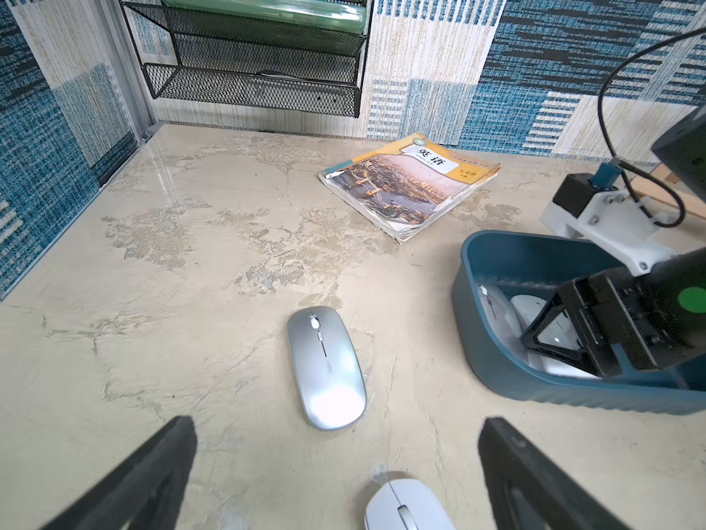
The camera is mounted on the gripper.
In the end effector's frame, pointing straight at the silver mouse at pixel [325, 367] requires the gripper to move down.
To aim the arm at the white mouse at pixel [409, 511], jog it 4.4 centimetres right and 13.9 centimetres down.
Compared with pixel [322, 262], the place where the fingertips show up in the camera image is lower.
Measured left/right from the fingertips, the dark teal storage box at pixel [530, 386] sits 14.8 centimetres right.
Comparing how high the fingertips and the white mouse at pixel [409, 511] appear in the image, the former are higher.
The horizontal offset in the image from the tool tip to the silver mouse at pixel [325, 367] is 1.4 centimetres left.
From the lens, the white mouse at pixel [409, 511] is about 19.7 centimetres away.
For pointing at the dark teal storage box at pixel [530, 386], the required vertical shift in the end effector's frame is down.
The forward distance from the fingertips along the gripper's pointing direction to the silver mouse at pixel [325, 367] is 12.6 centimetres.
